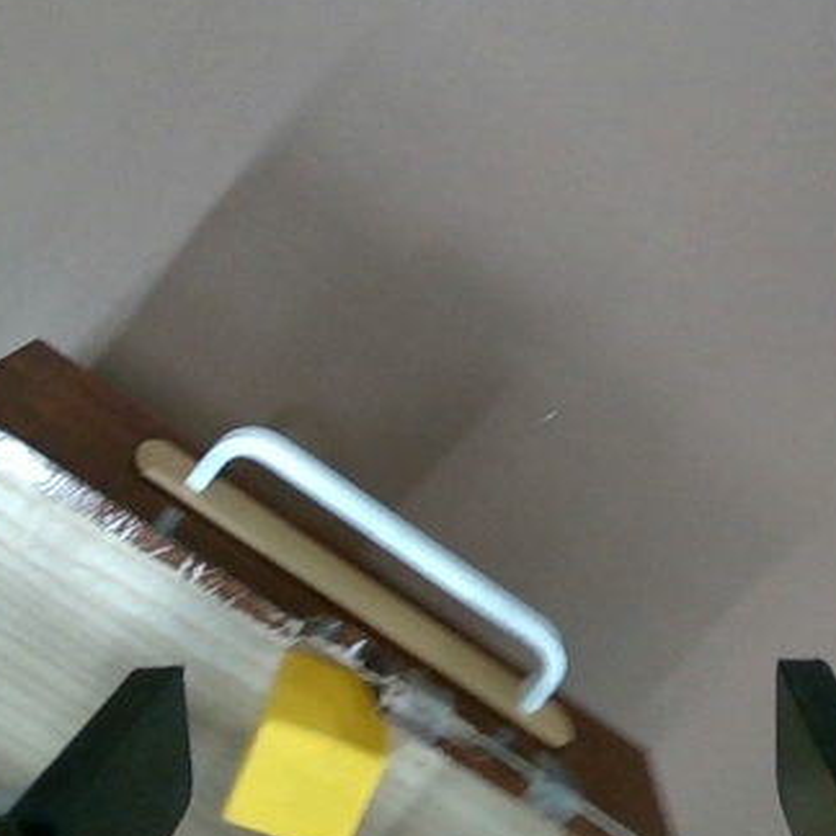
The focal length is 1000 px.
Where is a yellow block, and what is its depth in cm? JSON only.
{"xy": [308, 754], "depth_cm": 37.4}
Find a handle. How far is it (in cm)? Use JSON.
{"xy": [401, 535], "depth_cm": 38.3}
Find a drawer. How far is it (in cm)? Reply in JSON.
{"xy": [3, 599], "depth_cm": 40.5}
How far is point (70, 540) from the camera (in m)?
0.402
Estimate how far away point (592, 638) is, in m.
0.569
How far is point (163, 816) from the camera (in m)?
0.140
